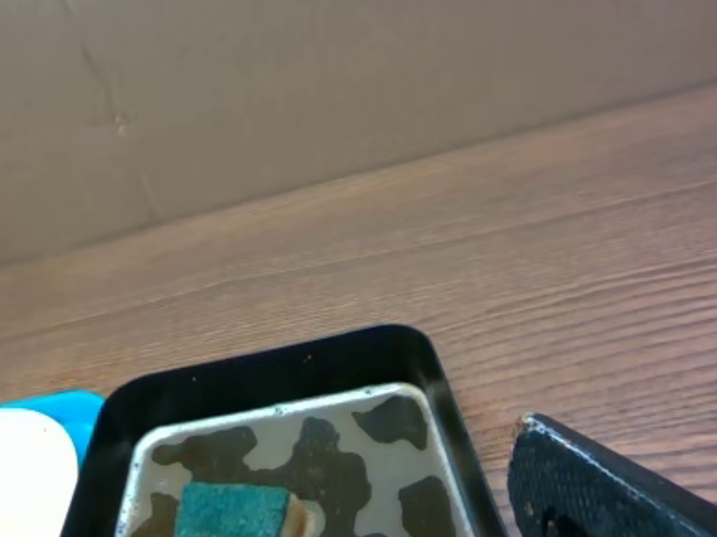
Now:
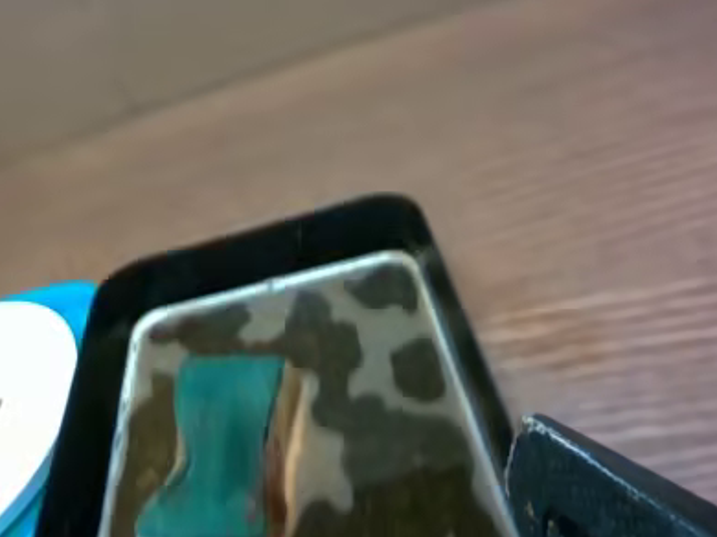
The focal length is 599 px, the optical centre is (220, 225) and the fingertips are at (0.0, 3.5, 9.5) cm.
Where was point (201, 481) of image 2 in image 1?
out of view
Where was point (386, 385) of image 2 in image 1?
[394, 526]
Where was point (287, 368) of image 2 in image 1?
[292, 500]
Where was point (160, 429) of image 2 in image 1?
out of view
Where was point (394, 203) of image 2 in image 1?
[404, 334]
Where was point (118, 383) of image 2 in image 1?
[117, 504]
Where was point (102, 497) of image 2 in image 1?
out of view
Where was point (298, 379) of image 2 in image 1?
[303, 513]
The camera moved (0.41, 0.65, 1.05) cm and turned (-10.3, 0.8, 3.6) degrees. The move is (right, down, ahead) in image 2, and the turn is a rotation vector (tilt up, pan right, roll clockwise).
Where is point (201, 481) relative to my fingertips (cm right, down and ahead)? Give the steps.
In image 1: out of view, so can't triangulate
Estimated depth: about 24.0 cm
Right of the camera = (x - centre x) * depth / focal length = (201 - 220) * 24.0 / 599 = -0.8 cm
Down from the camera = (y - centre y) * depth / focal length = (481 - 225) * 24.0 / 599 = 10.3 cm
From the fingertips = (right, down, depth) - fingertips = (-0.8, 10.3, 24.0) - (0.0, 3.5, 9.5) = (-0.8, 6.8, 14.5) cm
Between the fingers? no
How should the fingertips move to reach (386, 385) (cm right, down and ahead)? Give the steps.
In image 1: (394, 526)
Lens distortion: small
Without the rotation = (394, 526) rotated by (10.3, -0.8, -3.6) degrees = (388, 390)
Disparity in y = 390 - 385 = 5 px, too small to triangulate
Estimated depth: about 27.4 cm
Right of the camera = (x - centre x) * depth / focal length = (386 - 220) * 27.4 / 599 = 7.6 cm
Down from the camera = (y - centre y) * depth / focal length = (385 - 225) * 27.4 / 599 = 7.3 cm
From the fingertips = (right, down, depth) - fingertips = (7.6, 7.3, 27.4) - (0.0, 3.5, 9.5) = (7.6, 3.8, 17.9) cm
Between the fingers? no
